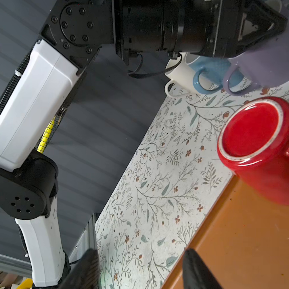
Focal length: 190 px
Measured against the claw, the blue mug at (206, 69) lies right.
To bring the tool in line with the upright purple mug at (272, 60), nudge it right.
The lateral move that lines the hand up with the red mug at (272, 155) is 11.8 centimeters right.
